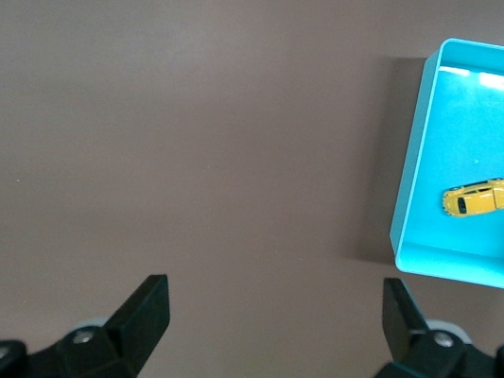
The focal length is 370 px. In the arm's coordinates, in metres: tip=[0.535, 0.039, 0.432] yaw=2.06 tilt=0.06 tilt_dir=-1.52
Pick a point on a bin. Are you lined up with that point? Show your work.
Bin: pixel (411, 180)
Spot straight below the gripper: (309, 165)
Offset right in the image ≈ 0.142 m
Offset up in the image ≈ -0.009 m
Image right, in the arm's axes = (cos(yaw), sin(yaw)) = (cos(2.06), sin(2.06)) = (-0.470, 0.883)
Image up, in the arm's axes = (-sin(yaw), cos(yaw)) = (-0.883, -0.470)
Move = offset right × image right + offset up × image up = 0.142 × (-0.470, 0.883) + (-0.009) × (-0.883, -0.470) = (-0.059, 0.130) m
Target = tip + move = (0.535, 0.039) + (-0.059, 0.130) = (0.476, 0.169) m
Length of the move = √((-0.059)² + 0.130²) = 0.143 m
Lined up (within 0.02 m)? 0.143 ≥ 0.02, so no
